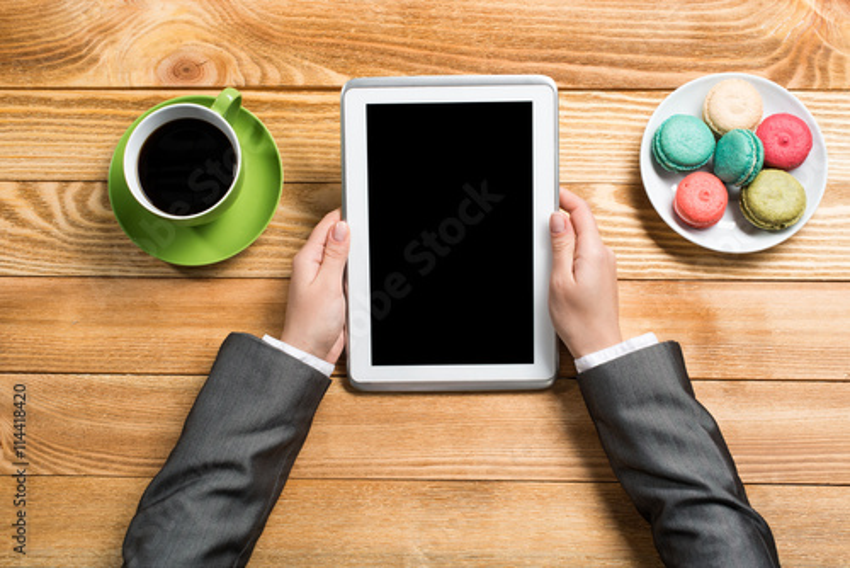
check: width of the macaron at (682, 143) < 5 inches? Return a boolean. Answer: true
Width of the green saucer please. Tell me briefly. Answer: The green saucer: about 5.3 inches.
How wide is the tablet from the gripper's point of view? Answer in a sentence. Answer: I'd put it at 6.0 inches.
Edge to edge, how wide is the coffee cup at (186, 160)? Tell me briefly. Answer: Maybe 3.6 inches.
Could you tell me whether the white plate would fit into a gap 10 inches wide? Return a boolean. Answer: true
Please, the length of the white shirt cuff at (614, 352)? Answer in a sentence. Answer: It's 2.6 inches long.
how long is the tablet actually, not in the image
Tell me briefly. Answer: Somewhere around 9.5 inches.
